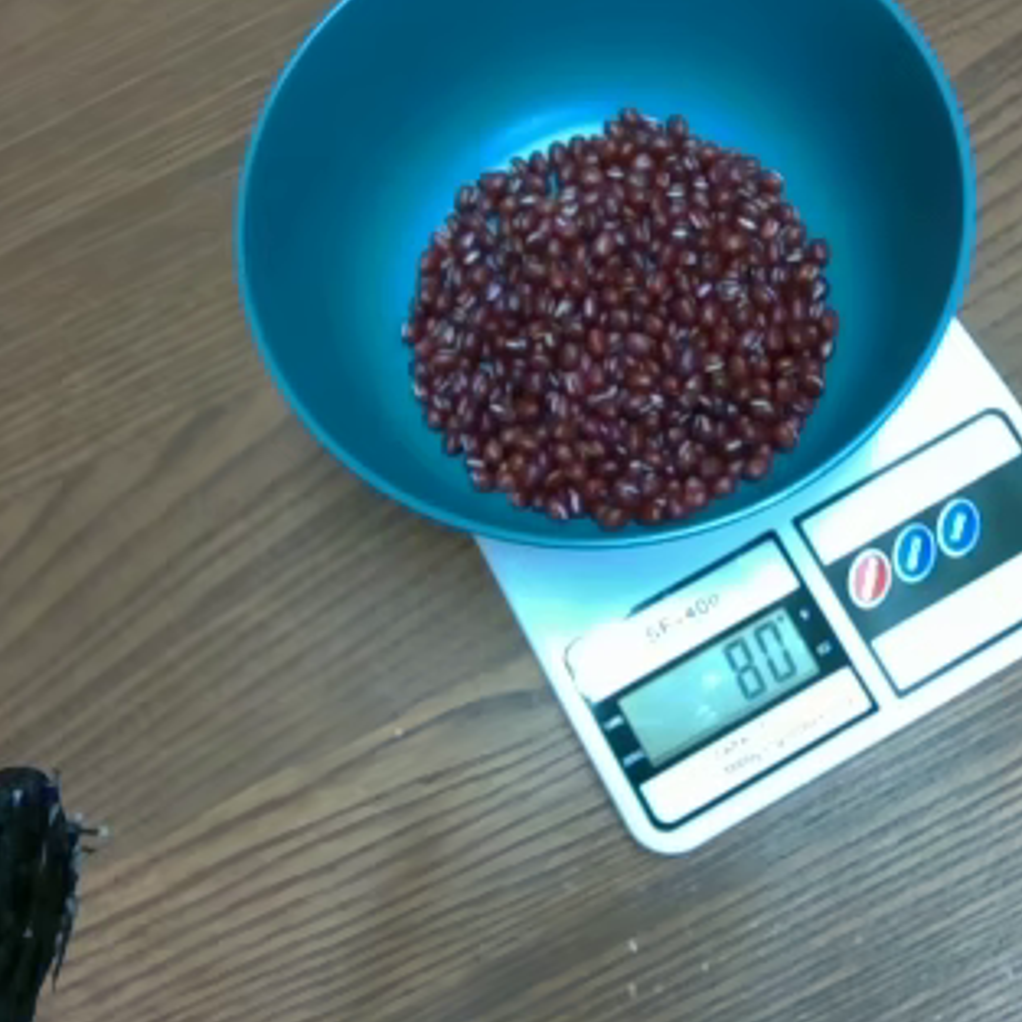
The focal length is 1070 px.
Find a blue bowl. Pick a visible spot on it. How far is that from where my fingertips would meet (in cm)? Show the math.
Where the fingertips would meet: pixel (577, 831), depth: about 9.5 cm
Blue bowl: pixel (595, 1), depth: about 28.7 cm
Ahead = object depth - fingertip depth = 28.7 - 9.5 = 19.2 cm
Right of the fingertips: about 0.3 cm
Down from the fingertips: about -15.7 cm
Distance = sqrt(ahead^2 + right^2 + down^2) = sqrt(19.2^2 + 0.3^2 + (-15.7)^2) = 24.8 cm
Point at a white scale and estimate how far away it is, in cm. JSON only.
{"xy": [749, 648], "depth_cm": 28.8}
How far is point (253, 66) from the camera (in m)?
0.39
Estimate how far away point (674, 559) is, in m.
0.29
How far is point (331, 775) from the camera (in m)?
0.30
